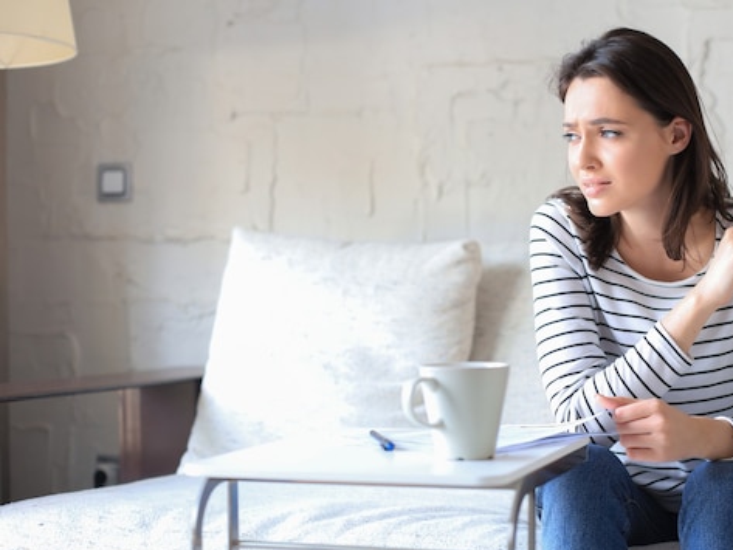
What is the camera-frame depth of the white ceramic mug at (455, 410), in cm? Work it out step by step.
Opposite edges: (401, 402), (504, 402)
Real size across the view ≈ 11.5 cm
Size in pixels = 504 − 401 = 103 px
Focal length ≈ 2030 px
Depth = focal length × real size / size in pixels = 2030 × 11.5 / 103 = 226.7 cm
